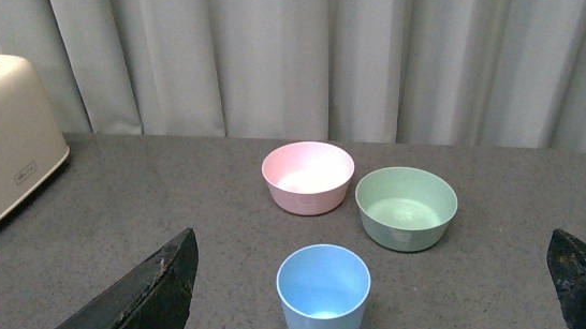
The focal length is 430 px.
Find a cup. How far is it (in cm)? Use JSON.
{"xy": [322, 279], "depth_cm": 39.4}
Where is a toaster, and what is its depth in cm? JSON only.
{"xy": [26, 147], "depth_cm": 54.9}
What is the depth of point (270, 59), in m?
0.64
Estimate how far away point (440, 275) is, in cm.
45.5
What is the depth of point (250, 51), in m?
0.65
